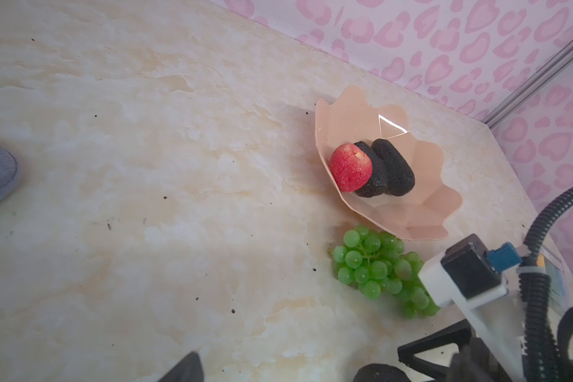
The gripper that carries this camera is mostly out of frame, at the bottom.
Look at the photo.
With 620 millimeters more along my pointing direction, would I still be short of the red apple at [350, 161]?
Answer: nope
how far left or right do the fingers have to go to be in line with the red apple at [350, 161]
Use mm.
Answer: 36 to the right
Robot self-check: advance 600 millimeters in gripper direction; still short of the fruit bowl at [410, 215]?
Answer: nope
How far do I shift left or right to line up with the fruit bowl at [410, 215], in mm?
Answer: 137 to the right
